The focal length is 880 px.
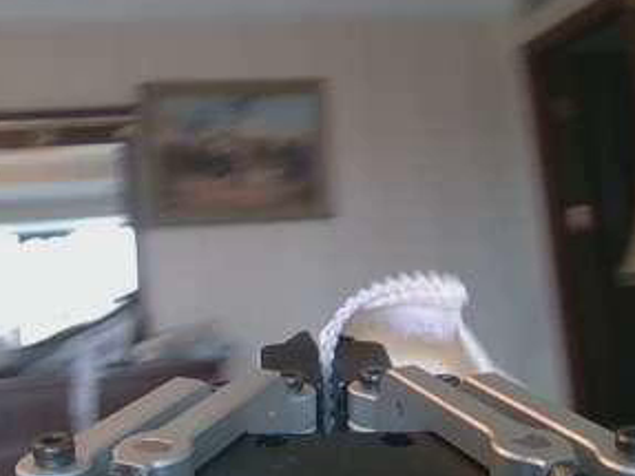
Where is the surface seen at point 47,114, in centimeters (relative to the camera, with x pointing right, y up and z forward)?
(-109.0, 50.0, 343.7)

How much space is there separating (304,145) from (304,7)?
62.4cm

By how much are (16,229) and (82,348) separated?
68.7cm

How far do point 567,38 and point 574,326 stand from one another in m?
1.229

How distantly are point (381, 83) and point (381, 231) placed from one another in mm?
664

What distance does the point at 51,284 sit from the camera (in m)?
3.378

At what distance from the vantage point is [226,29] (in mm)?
3702

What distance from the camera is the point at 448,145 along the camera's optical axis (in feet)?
12.885

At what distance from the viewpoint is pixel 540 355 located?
3.933m

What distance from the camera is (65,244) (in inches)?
134.15

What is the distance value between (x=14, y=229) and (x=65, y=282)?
288 mm

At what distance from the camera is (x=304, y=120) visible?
3758mm

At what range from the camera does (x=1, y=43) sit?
135.64 inches

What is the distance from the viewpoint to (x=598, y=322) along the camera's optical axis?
3.817 m

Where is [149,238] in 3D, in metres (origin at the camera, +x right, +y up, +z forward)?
(-0.686, 0.003, 3.535)

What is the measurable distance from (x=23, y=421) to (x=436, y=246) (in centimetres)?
186.8

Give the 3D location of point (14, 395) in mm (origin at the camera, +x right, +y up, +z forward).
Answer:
(-1008, -520, 2899)

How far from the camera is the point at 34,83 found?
3.468m
